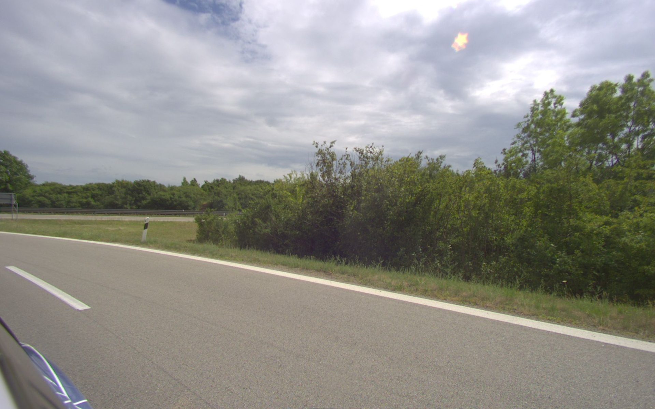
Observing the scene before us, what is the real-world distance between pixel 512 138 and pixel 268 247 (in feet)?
42.6

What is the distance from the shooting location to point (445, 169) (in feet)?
39.7

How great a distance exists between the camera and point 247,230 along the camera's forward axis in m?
19.7

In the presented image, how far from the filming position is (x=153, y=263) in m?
9.06

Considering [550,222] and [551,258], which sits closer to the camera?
[551,258]

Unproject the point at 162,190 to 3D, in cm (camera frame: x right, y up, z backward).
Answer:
(-3523, 274, -7522)

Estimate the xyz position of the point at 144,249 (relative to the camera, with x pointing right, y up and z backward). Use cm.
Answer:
(-632, -160, -1207)

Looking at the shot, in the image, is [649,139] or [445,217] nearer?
[445,217]

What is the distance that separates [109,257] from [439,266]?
10314 millimetres

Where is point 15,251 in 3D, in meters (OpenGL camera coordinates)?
(-10.98, -1.67, -12.18)

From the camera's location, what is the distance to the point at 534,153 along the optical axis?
18.6 m

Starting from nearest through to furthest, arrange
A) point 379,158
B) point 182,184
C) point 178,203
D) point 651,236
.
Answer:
point 651,236, point 379,158, point 178,203, point 182,184

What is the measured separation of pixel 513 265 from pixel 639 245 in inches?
112

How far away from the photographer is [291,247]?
14.5 meters

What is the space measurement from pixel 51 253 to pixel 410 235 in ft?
40.4

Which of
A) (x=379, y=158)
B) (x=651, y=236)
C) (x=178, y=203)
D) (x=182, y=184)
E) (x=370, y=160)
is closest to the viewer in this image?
(x=651, y=236)

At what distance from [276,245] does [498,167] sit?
1154 centimetres

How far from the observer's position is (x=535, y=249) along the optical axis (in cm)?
955

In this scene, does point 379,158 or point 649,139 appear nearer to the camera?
point 379,158

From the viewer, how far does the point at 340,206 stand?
13770 millimetres

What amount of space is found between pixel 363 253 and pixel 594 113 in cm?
1129

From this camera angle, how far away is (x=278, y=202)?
18.9 metres

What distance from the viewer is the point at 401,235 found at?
1171 centimetres
